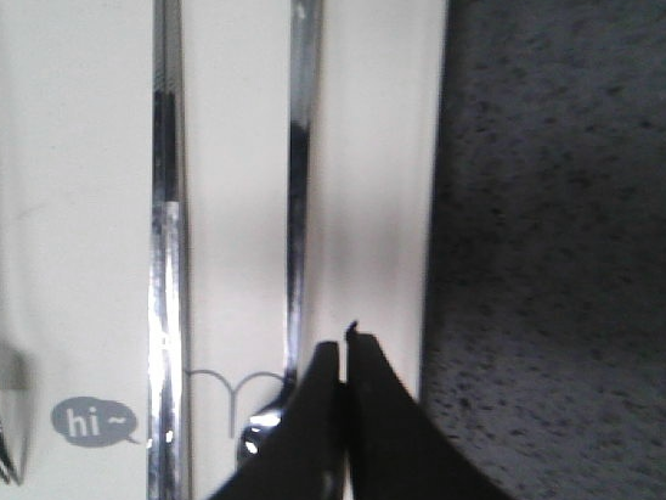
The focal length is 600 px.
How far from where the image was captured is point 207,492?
0.214 meters

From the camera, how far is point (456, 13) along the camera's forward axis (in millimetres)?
184

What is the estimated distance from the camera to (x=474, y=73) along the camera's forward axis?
0.608 feet

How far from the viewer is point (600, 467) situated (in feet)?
0.636

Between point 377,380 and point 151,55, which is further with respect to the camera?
point 151,55

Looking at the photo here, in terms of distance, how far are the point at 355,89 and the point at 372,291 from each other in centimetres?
6.6

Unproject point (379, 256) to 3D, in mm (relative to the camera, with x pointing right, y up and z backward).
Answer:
(15, -2, -195)

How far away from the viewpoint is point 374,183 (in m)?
0.193

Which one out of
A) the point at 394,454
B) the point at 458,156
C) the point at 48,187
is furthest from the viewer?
the point at 48,187

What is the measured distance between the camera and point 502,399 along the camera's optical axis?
19.6cm

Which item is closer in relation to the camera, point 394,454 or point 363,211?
point 394,454

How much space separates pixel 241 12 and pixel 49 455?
0.170 m

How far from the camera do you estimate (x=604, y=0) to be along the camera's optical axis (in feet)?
0.583

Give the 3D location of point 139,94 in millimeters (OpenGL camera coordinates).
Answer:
(-65, 53, -201)

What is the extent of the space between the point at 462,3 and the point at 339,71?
4.3cm

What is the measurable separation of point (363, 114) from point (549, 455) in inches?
4.88

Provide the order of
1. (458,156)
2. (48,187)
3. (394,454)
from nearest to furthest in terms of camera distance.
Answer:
(394,454)
(458,156)
(48,187)

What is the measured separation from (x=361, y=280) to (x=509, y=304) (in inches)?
1.89

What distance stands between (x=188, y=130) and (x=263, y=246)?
0.046m

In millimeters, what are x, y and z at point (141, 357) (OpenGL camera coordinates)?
(-67, -37, -212)

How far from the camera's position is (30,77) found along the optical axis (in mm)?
205

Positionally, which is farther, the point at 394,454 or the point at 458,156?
the point at 458,156

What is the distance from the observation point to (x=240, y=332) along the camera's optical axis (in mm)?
206
